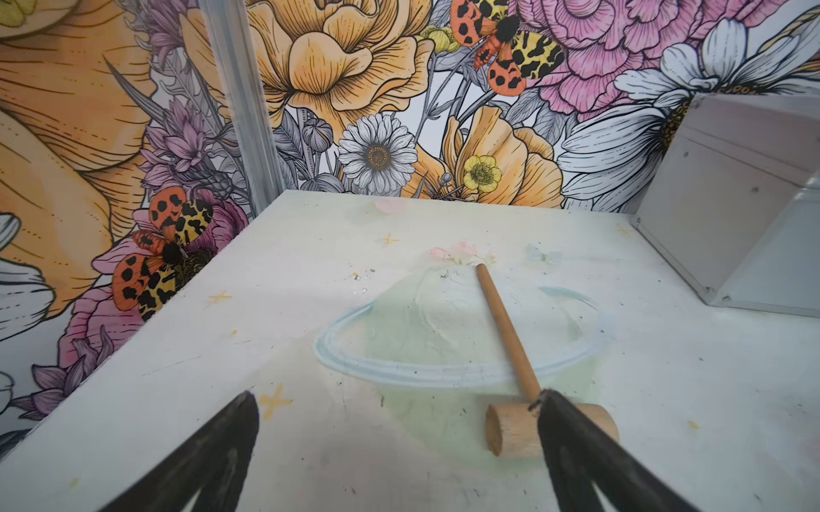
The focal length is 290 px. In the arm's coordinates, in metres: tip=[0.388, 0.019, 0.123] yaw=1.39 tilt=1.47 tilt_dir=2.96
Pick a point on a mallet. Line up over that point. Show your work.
Mallet: at (506, 327)
Where the gripper would land: below the picture
Gap right in the picture ≈ 0.095 m
Gap up in the picture ≈ 0.121 m
Picture right, in the arm's axes = (cos(yaw), sin(yaw)) = (cos(1.39), sin(1.39)) = (0.180, 0.984)
Picture up, in the arm's axes = (-sin(yaw), cos(yaw)) = (-0.984, 0.180)
Move = gap right × picture right + gap up × picture up = 0.095 × (0.180, 0.984) + 0.121 × (-0.984, 0.180) = (-0.102, 0.115) m
Goal = tip + move = (0.388, 0.019) + (-0.102, 0.115) = (0.286, 0.134) m
Distance to move = √((-0.102)² + 0.115²) = 0.154 m
Already lined up (within 0.02 m)? 0.154 ≥ 0.02, so no
